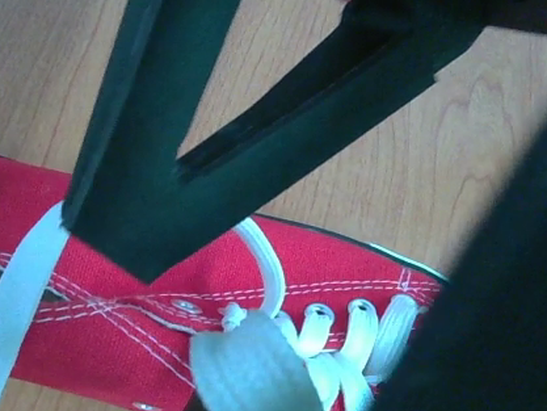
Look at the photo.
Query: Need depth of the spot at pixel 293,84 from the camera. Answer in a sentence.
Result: In this image, the depth of the spot at pixel 293,84 is roughly 8.1 cm.
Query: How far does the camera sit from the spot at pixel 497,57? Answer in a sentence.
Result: The spot at pixel 497,57 lies at roughly 30.1 cm from the camera.
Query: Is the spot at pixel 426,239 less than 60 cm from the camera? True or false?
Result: true
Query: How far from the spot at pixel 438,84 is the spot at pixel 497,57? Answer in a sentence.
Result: The spot at pixel 438,84 lies at a distance from the spot at pixel 497,57 of about 5.2 cm.
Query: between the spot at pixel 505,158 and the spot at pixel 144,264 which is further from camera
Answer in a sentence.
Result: Of the pair the spot at pixel 505,158 and the spot at pixel 144,264, the one farther out is the spot at pixel 505,158.
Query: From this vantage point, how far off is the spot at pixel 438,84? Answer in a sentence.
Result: The image puts the spot at pixel 438,84 at a depth of 27.6 cm.
